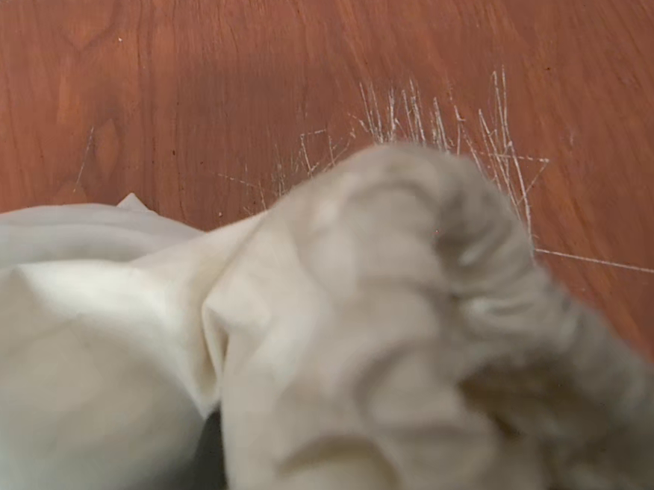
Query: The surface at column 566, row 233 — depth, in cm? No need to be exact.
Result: roughly 21cm
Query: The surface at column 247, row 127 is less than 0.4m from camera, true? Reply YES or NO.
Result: YES
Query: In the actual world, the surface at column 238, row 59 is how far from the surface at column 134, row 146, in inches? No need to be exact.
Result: roughly 3in
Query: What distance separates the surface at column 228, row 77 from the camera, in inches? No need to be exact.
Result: roughly 9in
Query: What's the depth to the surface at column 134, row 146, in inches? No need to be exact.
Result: roughly 9in
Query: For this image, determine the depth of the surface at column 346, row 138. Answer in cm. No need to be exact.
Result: roughly 23cm
